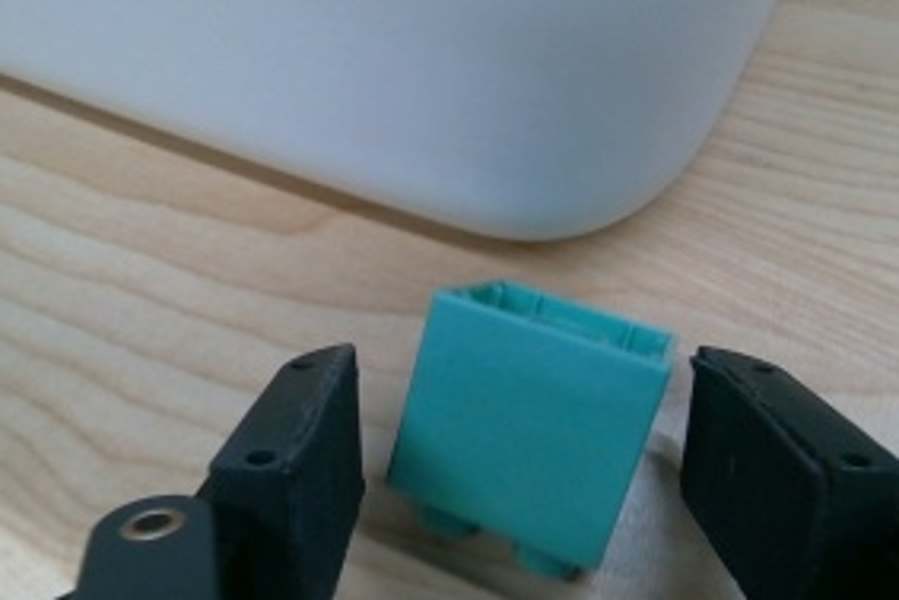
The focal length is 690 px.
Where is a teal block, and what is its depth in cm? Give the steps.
Location: (538, 385)
Endpoints: (410, 388), (636, 463)
Size in the image = √((636 − 410)² + (463 − 388)²) = 238 px
True size ≈ 3.1 cm
Distance = focal length × true size / size in the image = 690 × 3.1 / 238 = 9.0 cm
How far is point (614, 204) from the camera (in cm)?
11.5
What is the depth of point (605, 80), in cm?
9.0
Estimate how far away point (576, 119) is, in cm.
9.5
